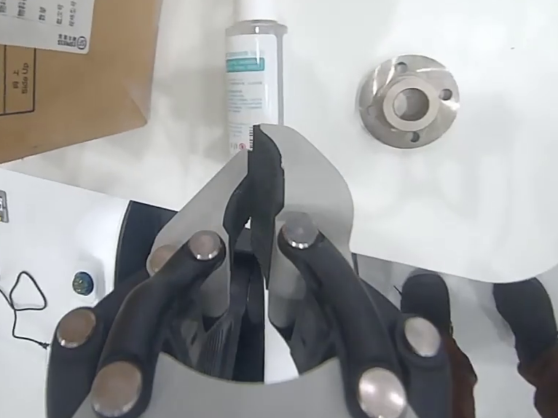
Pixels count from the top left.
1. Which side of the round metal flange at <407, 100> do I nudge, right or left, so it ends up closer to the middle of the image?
right
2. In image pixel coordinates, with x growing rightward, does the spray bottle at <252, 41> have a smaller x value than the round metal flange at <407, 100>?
yes
